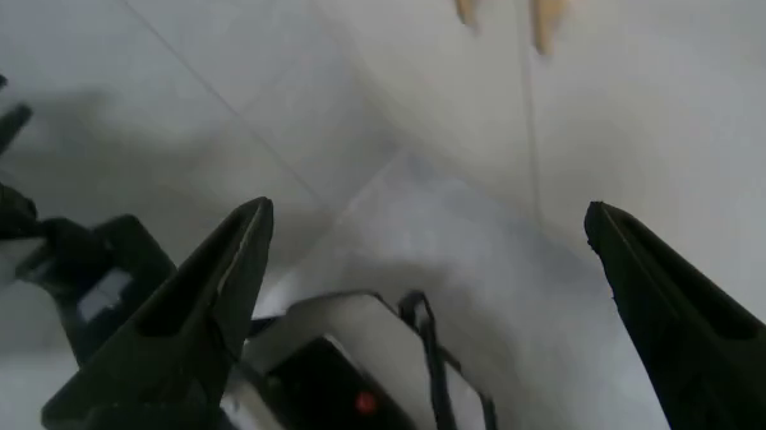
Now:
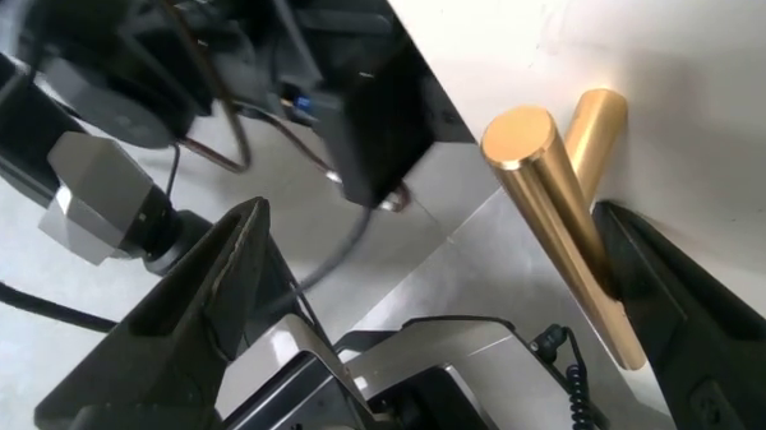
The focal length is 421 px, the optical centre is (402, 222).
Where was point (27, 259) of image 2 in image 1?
out of view
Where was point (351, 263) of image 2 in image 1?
hidden
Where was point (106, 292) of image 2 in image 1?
out of view
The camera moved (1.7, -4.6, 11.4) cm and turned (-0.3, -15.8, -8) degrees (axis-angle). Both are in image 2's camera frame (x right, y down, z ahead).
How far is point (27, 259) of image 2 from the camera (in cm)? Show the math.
Match in image 1: out of view, so can't triangulate
Depth ≈ 56.1 cm
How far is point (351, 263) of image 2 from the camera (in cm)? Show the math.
Match in image 1: hidden, so can't triangulate
Depth ≈ 82.3 cm
